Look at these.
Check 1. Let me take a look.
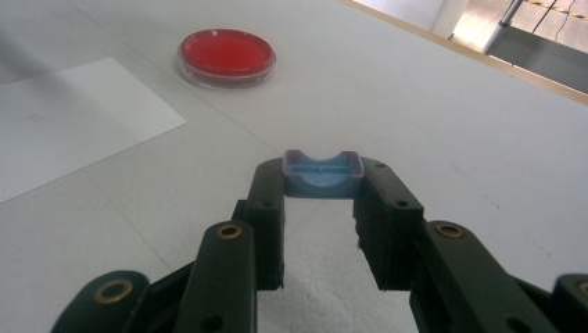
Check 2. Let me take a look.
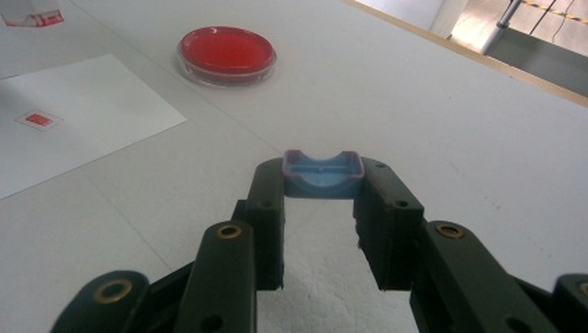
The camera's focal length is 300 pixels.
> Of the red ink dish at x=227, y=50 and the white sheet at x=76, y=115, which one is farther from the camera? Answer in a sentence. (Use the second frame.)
I think the red ink dish.
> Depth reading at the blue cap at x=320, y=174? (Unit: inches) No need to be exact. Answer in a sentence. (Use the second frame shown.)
The camera is 3 inches from the blue cap at x=320, y=174.
